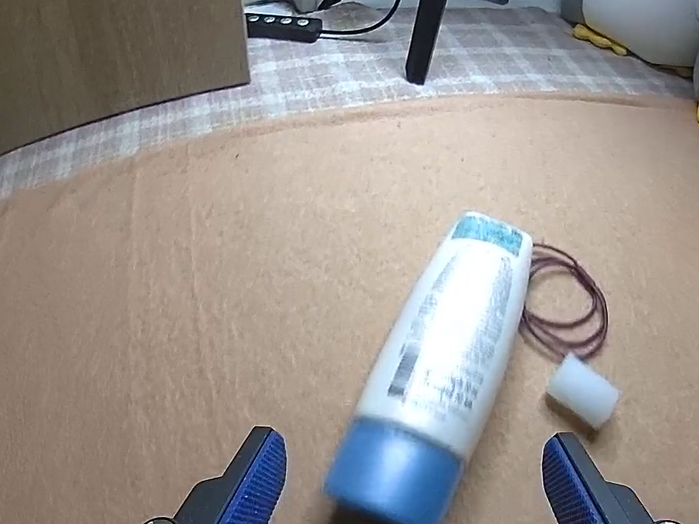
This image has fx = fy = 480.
A guess about which side of the blue-capped white bottle at [431, 390] the small white cylinder at [577, 387] is on turned out correct. Which side was guessed, left or right? right
If you rescaled a life-size picture of the small white cylinder at [577, 387] to the real size of the blue-capped white bottle at [431, 390], would it get bigger? yes
Would pulling the blue-capped white bottle at [431, 390] toward the small white cylinder at [577, 387] mean dragging it to the left in the image? no
